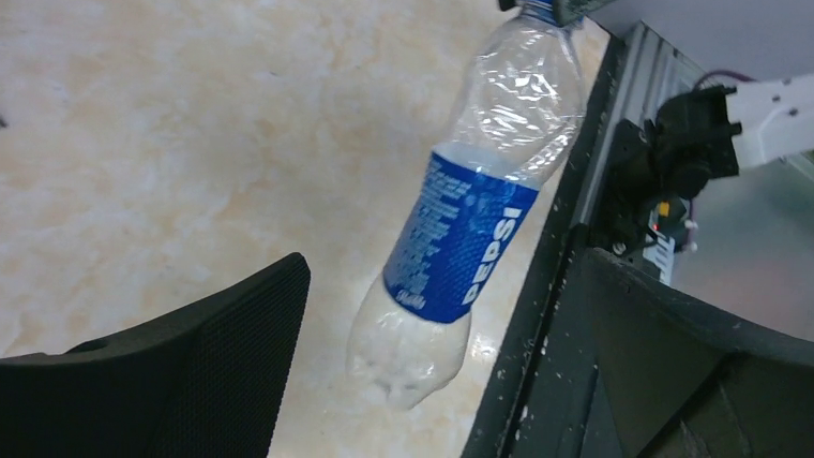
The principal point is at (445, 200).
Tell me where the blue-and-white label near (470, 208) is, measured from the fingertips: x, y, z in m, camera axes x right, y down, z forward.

(0.011, -0.016, 0.057)

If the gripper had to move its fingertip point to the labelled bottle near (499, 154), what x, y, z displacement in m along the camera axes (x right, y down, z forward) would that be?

(0.024, -0.039, 0.053)

